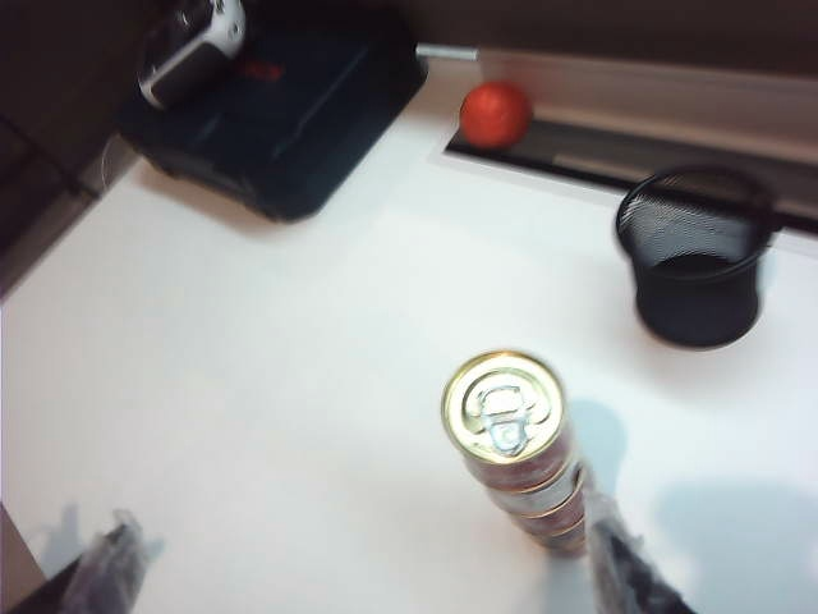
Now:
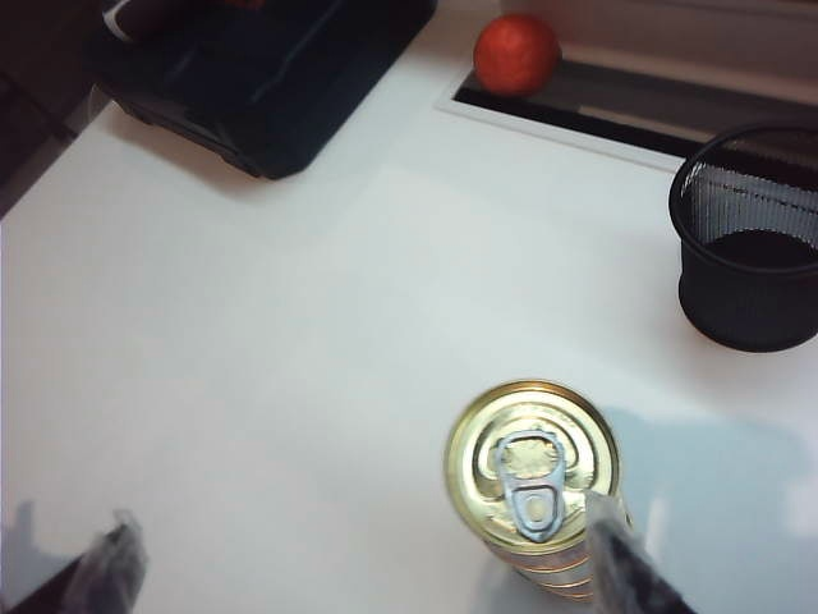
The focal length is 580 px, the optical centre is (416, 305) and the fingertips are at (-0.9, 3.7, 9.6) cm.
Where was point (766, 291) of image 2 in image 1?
[693, 295]
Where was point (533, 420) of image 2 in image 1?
[505, 378]
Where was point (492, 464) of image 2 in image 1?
[476, 408]
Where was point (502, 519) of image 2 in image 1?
[483, 445]
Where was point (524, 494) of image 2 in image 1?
[499, 427]
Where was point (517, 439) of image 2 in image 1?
[493, 390]
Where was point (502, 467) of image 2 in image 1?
[483, 409]
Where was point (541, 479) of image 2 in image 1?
[510, 415]
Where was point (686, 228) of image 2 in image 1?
[632, 251]
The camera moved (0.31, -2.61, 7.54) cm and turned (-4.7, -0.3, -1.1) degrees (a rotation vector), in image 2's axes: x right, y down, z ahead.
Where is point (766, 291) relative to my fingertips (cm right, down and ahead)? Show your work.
Same point in image 1: (693, 295)
Lens distortion: small
Corrected for the turn = (693, 295) rotated by (4.7, 0.3, 1.1) degrees = (699, 253)
Shift in x = 699 - 766 = -67 px
Pixels from centre = 699 - 416 = 283 px
Depth = (focal length * move right - pixels from centre * move ahead) / shift = (580 * 0.31 - 283 * 7.54) / (-67) = (179.8 - 2133.82) / (-67) = -1954.02 / (-67) = 29.2 cm
Right of the camera ≈ 17.5 cm
Down from the camera ≈ -0.7 cm
From the fingertips = (right, down, depth) - fingertips = (17.5, -0.7, 29.2) - (-0.9, 3.7, 9.6) = (18.4, -4.4, 19.6) cm
Between the fingers? no
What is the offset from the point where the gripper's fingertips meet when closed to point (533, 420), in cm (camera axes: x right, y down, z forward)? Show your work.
Same point in image 1: (505, 378)
Lens distortion: small
Corrected for the turn = (505, 378) rotated by (4.7, 0.3, 1.1) degrees = (507, 332)
Shift in y = 332 - 420 = -88 px
Pixels from centre = 332 - 305 = 27 px
Depth = (focal length * move down - pixels from centre * move ahead) / shift = (580 * (-2.61) - 27 * 7.54) / (-88) = (-1513.8 - 203.58) / (-88) = -1717.38 / (-88) = 19.5 cm
Right of the camera = (x - centre x) * depth / focal length = (533 - 416) * 19.5 / 580 = 3.9 cm
Down from the camera = (y - centre y) * depth / focal length = (420 - 305) * 19.5 / 580 = 3.9 cm
From the fingertips = (right, down, depth) - fingertips = (3.9, 3.9, 19.5) - (-0.9, 3.7, 9.6) = (4.8, 0.2, 9.9) cm
Between the fingers? no
